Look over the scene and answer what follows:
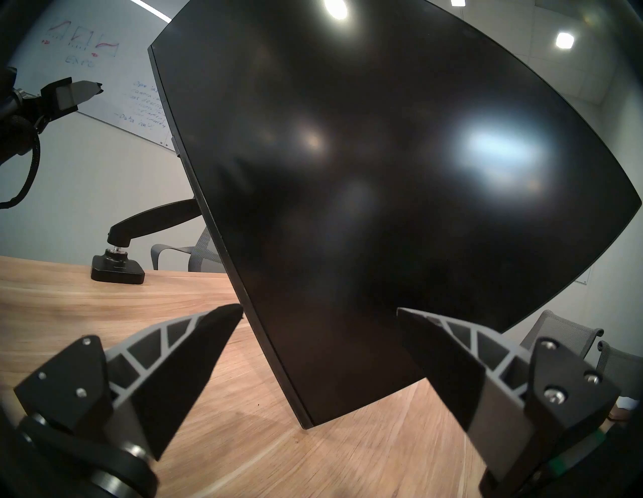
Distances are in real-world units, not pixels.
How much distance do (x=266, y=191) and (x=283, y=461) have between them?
25.7 centimetres

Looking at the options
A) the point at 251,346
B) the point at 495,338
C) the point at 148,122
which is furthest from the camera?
the point at 148,122

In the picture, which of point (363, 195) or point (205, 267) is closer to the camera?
point (363, 195)

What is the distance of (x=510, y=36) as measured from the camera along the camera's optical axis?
4.985ft

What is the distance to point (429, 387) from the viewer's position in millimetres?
380

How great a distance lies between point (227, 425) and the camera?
0.652 feet

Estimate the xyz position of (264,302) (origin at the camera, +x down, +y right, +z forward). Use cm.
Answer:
(5.8, -5.3, 24.1)

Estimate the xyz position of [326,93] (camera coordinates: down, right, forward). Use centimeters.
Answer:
(-16.9, 1.0, 26.2)

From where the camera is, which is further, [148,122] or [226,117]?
[148,122]

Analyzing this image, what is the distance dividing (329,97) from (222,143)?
0.146 metres

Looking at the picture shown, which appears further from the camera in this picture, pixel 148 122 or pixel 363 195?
pixel 148 122

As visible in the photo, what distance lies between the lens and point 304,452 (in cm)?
19.3

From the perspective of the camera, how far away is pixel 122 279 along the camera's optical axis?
0.419m

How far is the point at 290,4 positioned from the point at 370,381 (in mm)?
499

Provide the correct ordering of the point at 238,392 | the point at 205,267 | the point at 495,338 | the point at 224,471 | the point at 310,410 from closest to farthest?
1. the point at 495,338
2. the point at 224,471
3. the point at 310,410
4. the point at 238,392
5. the point at 205,267

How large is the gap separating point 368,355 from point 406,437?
5.43 inches

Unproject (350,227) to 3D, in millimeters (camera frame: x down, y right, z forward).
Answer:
(-17, 31, 232)

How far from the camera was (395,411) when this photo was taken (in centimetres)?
29.3

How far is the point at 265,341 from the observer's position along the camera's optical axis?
233mm

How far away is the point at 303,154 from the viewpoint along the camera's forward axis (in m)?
0.260

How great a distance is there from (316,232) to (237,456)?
0.206 meters

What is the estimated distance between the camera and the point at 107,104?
47.50 inches

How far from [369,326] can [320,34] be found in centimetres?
34.8
